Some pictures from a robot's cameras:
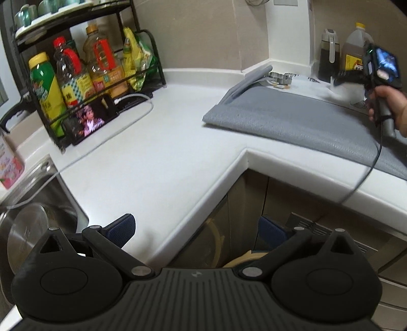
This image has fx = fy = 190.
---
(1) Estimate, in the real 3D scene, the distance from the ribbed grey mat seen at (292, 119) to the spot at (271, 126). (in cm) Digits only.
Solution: 5.4
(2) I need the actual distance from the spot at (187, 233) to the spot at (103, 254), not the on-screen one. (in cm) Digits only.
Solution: 17.1
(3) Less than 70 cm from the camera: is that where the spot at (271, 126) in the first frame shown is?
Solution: Yep
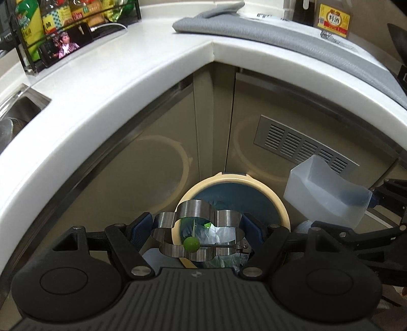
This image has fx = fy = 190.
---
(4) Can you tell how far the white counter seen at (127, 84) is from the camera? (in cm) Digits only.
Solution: 18.8
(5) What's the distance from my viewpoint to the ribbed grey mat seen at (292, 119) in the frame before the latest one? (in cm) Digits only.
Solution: 30.7
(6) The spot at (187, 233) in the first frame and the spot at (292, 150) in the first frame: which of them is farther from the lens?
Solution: spot at (292, 150) in the first frame
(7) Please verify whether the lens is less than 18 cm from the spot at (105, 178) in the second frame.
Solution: Nope
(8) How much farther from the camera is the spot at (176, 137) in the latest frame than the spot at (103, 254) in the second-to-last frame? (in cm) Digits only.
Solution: 27.0
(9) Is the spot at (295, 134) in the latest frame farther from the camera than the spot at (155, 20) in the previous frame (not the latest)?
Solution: Nope
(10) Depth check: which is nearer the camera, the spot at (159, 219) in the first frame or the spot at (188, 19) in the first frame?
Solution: spot at (159, 219) in the first frame
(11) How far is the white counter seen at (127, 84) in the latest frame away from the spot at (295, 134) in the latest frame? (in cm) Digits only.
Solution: 30.8
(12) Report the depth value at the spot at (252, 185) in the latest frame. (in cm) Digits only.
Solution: 49.1
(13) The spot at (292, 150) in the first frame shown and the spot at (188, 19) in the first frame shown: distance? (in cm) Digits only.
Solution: 45.3
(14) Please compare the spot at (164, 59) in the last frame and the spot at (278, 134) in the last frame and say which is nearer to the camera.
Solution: spot at (164, 59) in the last frame
